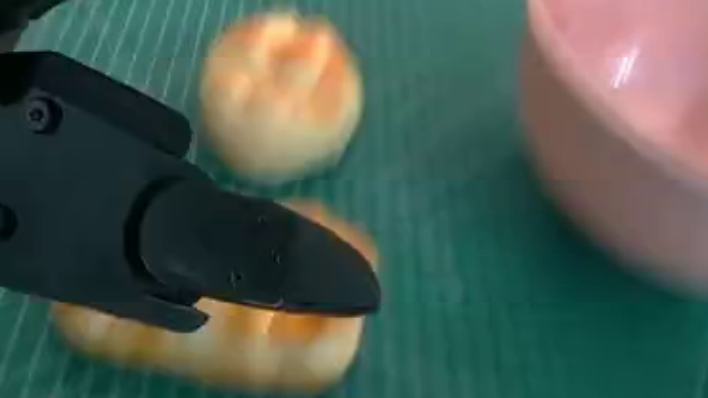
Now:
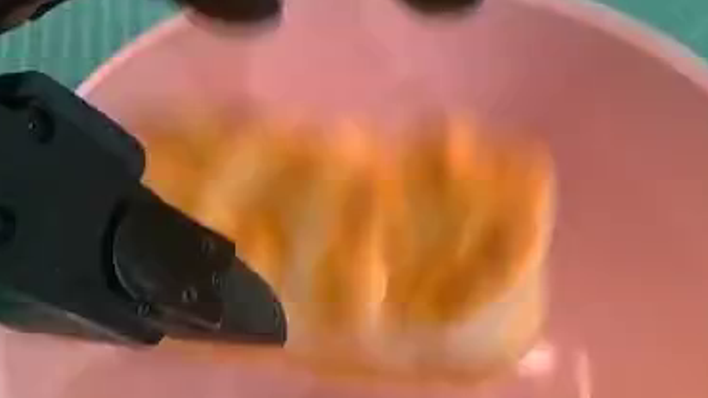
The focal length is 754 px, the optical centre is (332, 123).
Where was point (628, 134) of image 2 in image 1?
out of view
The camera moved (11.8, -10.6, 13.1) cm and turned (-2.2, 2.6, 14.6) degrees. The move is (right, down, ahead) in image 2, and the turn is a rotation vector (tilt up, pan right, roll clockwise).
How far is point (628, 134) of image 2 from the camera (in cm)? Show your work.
Same point in image 1: out of view, so can't triangulate
Depth by eye ≈ 24.7 cm
